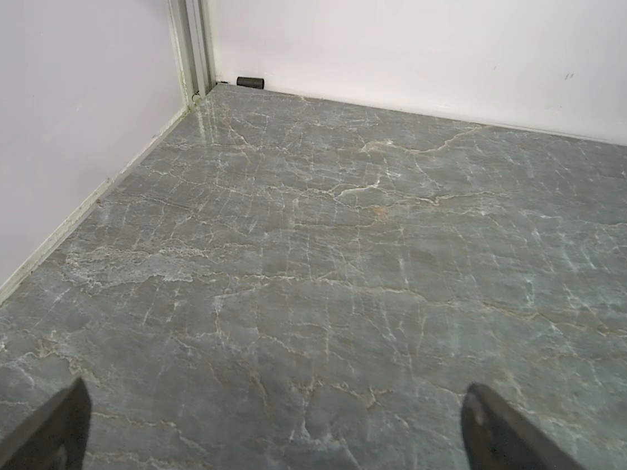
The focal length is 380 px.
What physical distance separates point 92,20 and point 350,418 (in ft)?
1.15

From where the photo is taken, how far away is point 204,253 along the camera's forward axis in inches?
10.61

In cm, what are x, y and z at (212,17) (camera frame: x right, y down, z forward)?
(-12.4, -24.9, 42.8)

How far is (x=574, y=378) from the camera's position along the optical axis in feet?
0.76

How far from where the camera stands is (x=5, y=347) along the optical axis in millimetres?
213

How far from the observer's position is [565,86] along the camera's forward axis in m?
0.39

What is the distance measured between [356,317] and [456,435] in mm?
73

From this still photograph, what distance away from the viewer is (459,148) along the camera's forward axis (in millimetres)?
368

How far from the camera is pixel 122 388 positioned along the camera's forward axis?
0.670ft

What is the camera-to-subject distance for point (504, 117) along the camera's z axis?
0.42m

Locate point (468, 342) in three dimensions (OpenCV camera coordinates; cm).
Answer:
(8.7, 5.7, 23.9)

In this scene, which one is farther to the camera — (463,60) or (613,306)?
(463,60)

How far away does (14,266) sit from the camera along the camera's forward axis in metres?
0.28

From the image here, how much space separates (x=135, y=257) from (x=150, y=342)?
0.07m

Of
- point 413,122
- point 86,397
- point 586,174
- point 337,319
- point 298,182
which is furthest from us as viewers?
point 413,122

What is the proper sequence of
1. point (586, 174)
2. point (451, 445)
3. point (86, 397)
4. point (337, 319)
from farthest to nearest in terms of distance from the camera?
point (586, 174) > point (337, 319) > point (451, 445) > point (86, 397)

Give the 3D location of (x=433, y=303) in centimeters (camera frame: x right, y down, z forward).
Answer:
(7.3, 3.8, 25.5)

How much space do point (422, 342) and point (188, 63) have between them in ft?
1.28

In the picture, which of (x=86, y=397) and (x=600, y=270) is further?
(x=600, y=270)

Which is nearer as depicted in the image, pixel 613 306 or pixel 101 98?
pixel 613 306

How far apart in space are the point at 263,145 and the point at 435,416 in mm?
251

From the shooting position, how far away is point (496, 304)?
25.8 cm

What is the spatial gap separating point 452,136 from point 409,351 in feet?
0.74
